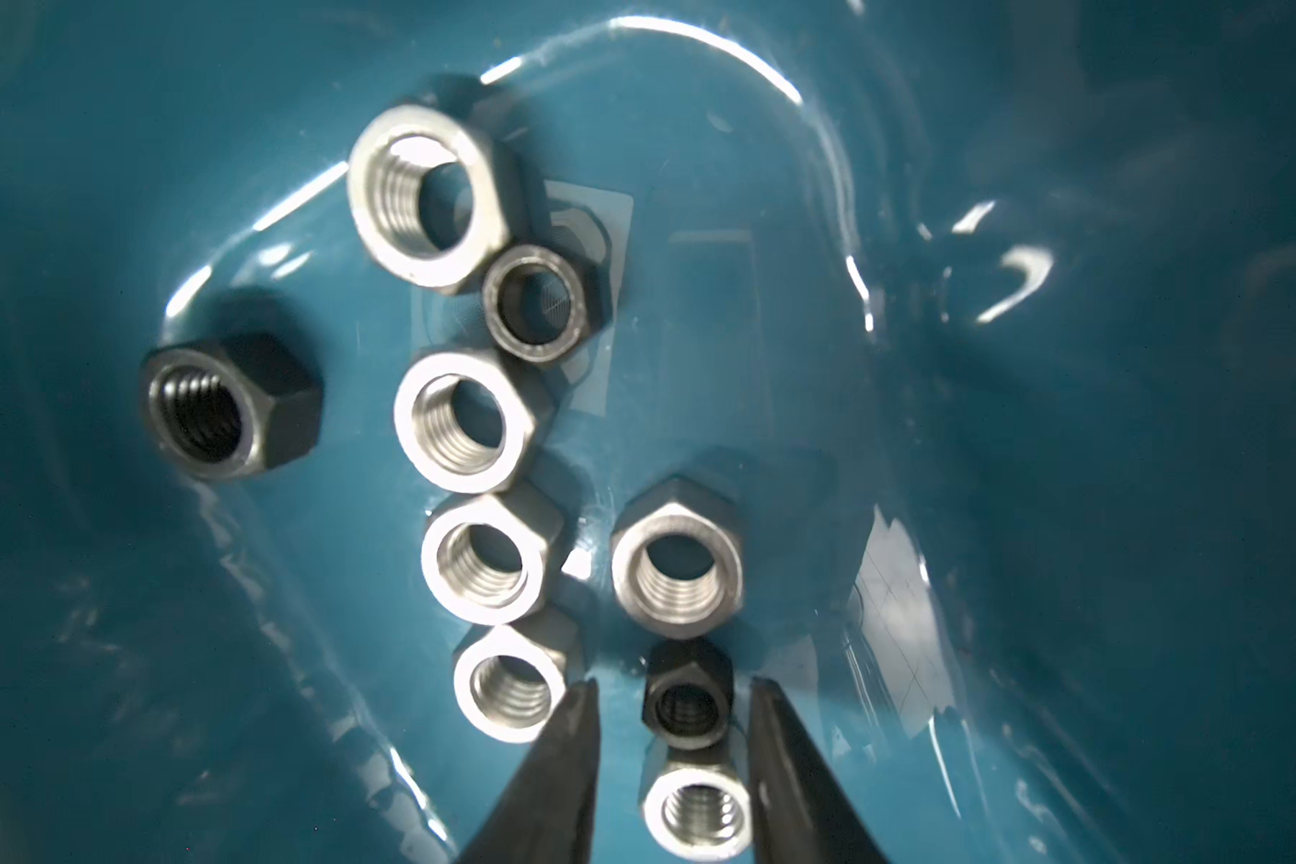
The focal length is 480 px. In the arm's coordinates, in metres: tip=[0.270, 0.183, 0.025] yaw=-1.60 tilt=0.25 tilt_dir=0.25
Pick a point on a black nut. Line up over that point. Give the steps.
Black nut: pixel (687, 703)
Where the gripper would land: (680, 705)
Gap right in the image ≈ 0.002 m
Gap up in the image ≈ -0.001 m
Image right, in the arm's axes = (cos(yaw), sin(yaw)) = (cos(-1.60), sin(-1.60)) = (-0.029, -1.000)
Image up, in the arm's axes = (-sin(yaw), cos(yaw)) = (1.000, -0.029)
Move = gap right × image right + gap up × image up = 0.002 × (-0.029, -1.000) + (-0.001) × (1.000, -0.029) = (-0.001, -0.002) m
New position = tip + move = (0.270, 0.183) + (-0.001, -0.002) = (0.269, 0.181) m
Length of the move = √((-0.001)² + (-0.002)²) = 0.002 m
Lined up before moving (within 0.02 m)? 0.002 < 0.02, so yes
